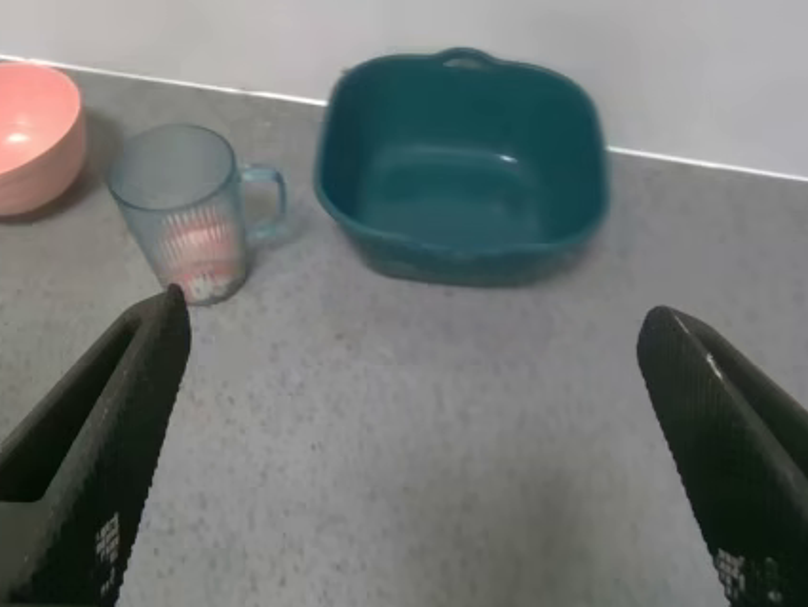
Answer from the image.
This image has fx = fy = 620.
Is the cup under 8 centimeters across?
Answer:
Nope
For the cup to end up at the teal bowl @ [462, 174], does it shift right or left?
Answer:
Right
